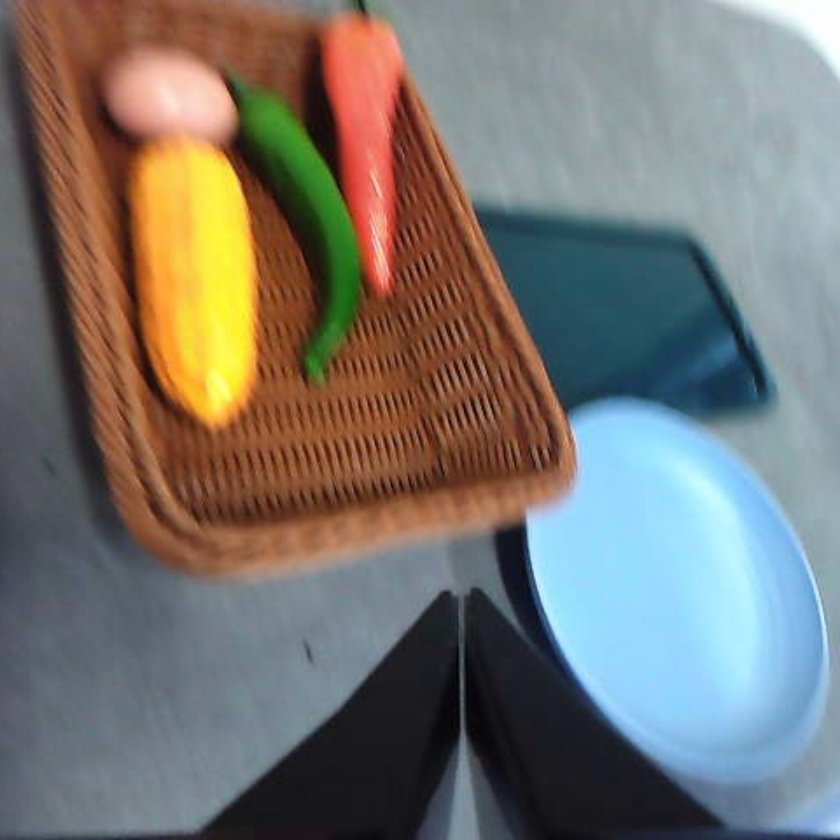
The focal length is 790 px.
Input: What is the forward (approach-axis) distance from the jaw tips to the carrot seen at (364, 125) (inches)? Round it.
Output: Estimated 13in.
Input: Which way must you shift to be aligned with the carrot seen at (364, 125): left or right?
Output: I'm going with left.
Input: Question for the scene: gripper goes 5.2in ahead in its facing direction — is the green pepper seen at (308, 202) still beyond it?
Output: yep
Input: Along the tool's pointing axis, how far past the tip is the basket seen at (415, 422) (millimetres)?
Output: I'd say 263mm.
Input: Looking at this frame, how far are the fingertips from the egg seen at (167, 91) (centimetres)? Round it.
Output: Around 33cm, I'd say.
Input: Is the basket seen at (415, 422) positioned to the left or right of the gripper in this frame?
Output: Should be left.
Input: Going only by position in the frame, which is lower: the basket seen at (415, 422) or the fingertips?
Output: In the frame, the fingertips appear lower than the basket seen at (415, 422).
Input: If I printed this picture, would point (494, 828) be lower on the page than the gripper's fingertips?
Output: Yep.
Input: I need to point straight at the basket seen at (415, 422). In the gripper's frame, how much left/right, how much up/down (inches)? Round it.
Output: Shift 1in to the left and 3in down.
